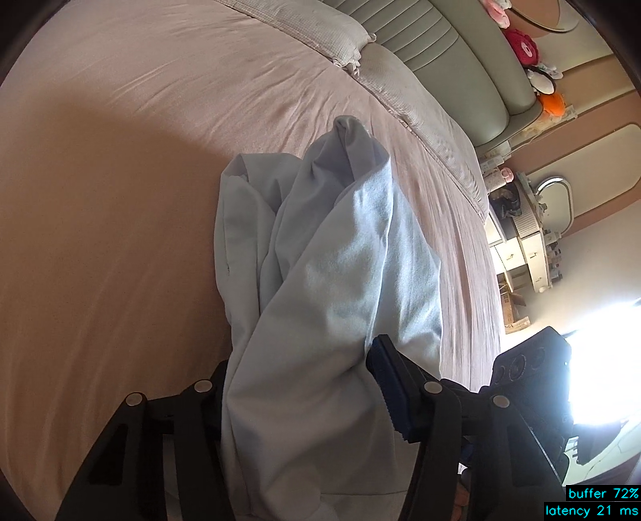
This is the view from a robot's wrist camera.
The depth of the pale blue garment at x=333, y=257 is 92 mm.
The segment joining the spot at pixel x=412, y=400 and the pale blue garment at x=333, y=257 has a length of 58 mm.
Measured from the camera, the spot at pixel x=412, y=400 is 66 mm away.
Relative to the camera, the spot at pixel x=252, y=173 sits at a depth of 138 mm.
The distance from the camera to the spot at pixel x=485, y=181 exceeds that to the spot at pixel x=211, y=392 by 819 mm.
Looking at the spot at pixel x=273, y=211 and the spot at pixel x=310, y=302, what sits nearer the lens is the spot at pixel x=310, y=302.
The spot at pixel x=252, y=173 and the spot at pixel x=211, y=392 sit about 121 mm from each other.
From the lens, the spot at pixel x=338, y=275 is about 93 mm away.
